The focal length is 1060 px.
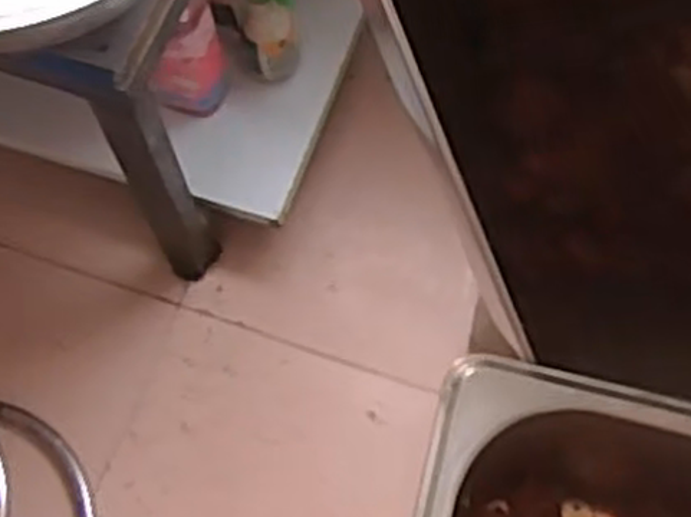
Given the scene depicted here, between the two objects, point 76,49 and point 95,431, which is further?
point 95,431

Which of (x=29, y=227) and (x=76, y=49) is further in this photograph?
(x=29, y=227)

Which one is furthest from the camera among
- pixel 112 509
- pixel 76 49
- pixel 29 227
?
pixel 29 227

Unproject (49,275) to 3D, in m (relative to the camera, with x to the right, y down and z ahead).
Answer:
(-0.400, 0.021, 1.437)

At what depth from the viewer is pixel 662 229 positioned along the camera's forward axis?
0.631 metres

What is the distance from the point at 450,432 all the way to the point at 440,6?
0.297 meters

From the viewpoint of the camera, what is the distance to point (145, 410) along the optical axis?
4.459ft

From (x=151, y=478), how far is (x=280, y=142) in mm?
447

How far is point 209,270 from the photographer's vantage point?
1406mm

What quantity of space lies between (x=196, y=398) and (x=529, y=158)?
82.7 centimetres

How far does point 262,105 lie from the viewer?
136.3 cm

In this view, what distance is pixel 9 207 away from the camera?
1512mm

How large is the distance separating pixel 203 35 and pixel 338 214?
321 millimetres

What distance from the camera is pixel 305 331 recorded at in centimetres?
141.2

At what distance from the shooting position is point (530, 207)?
2.089 feet

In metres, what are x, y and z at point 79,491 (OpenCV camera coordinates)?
(-0.322, 0.279, 1.312)

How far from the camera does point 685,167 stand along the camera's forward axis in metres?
0.630

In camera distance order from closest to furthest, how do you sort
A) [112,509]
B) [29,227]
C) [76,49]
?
1. [76,49]
2. [112,509]
3. [29,227]

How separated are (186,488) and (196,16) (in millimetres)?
576

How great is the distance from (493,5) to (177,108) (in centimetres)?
77.6

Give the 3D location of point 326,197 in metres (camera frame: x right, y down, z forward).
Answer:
(-0.026, -0.084, 1.435)

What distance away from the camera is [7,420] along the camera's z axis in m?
1.351

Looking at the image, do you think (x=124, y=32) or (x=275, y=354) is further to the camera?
(x=275, y=354)
